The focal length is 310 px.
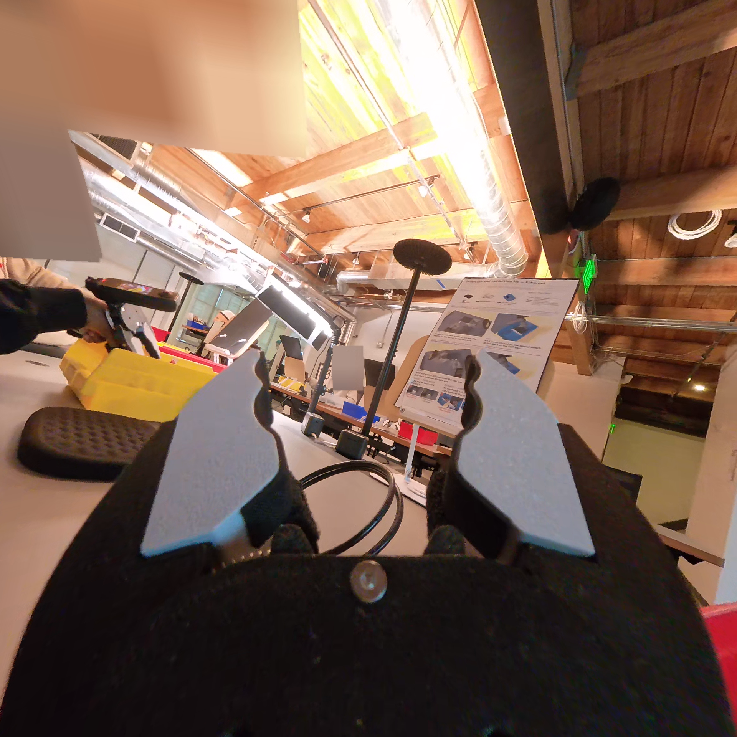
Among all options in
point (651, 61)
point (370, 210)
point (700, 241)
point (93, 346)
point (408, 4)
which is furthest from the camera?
point (370, 210)

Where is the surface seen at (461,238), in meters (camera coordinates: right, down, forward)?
(1.042, -1.465, 3.476)

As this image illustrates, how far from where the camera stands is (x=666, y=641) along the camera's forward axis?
47 mm

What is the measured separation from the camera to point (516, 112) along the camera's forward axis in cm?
153.2

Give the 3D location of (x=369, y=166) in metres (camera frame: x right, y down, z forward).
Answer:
(0.006, -1.996, 3.060)

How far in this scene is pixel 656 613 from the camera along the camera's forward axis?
0.164ft

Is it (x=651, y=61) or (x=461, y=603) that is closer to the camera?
(x=461, y=603)

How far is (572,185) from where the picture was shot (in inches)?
102.75

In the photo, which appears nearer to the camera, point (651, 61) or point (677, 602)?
point (677, 602)

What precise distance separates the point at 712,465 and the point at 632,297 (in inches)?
93.91

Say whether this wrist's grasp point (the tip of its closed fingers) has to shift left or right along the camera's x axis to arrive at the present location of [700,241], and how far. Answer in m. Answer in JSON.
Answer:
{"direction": "right", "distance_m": 3.323}

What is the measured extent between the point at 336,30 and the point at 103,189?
14.196ft

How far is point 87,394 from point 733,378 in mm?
6300

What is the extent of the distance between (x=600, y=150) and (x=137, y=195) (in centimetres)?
600.9

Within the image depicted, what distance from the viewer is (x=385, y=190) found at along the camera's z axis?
3868mm

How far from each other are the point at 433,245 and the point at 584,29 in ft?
5.324

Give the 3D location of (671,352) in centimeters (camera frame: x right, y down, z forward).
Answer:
(489.9, -26.3, 499.2)

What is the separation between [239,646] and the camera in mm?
43

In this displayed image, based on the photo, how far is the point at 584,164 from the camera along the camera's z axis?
272.0cm

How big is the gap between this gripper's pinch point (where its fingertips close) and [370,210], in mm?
4786

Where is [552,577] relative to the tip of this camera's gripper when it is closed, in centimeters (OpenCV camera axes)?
(3.3, 4.5, -9.0)

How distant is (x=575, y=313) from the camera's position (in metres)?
3.803

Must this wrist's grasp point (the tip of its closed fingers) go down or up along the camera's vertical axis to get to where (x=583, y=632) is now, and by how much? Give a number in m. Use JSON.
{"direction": "down", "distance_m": 0.046}

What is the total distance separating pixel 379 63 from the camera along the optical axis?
247.2 cm

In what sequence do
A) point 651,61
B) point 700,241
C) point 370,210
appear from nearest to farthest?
point 651,61
point 700,241
point 370,210

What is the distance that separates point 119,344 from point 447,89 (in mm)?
2148

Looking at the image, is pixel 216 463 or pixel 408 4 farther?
pixel 408 4
